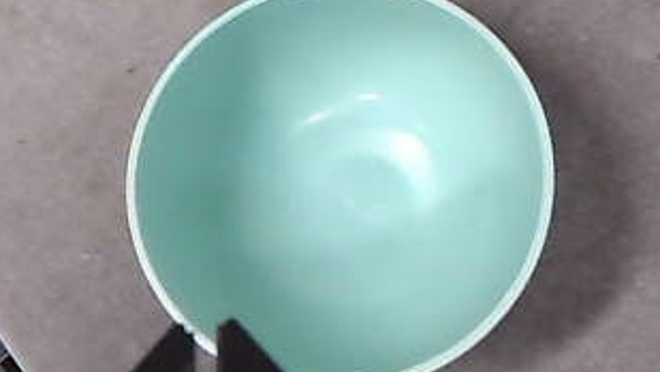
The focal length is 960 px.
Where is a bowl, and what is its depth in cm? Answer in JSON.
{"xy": [338, 180], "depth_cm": 32.5}
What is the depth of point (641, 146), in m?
0.301
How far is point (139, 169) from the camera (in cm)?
30.0
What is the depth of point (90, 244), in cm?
34.5
